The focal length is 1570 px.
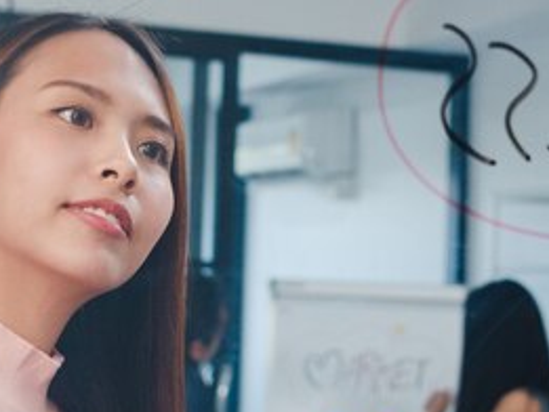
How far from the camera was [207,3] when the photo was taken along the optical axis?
1.04m

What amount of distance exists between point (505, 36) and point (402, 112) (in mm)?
119

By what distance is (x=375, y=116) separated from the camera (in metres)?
1.13

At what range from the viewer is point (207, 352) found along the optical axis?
1036mm

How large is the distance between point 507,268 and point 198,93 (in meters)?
0.30

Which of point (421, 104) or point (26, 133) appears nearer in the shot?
point (26, 133)

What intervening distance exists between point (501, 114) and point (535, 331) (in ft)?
0.55

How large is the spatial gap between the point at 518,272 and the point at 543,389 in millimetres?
96

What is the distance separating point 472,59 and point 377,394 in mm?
264

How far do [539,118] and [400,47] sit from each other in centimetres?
14

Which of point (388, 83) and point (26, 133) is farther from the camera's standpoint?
point (388, 83)

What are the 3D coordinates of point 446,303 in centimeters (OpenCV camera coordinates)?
(12, 7, 113)

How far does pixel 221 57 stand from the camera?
1038 millimetres

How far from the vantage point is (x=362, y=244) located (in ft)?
3.56

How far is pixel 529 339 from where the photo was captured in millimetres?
1188

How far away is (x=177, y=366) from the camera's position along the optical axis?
40.1 inches

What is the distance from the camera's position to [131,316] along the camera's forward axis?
3.29 feet

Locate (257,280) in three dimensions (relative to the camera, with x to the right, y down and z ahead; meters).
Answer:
(-0.01, 0.05, 1.05)

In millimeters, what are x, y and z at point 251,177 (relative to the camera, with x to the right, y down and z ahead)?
(-15, -19, 1042)

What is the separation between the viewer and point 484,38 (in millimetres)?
1193
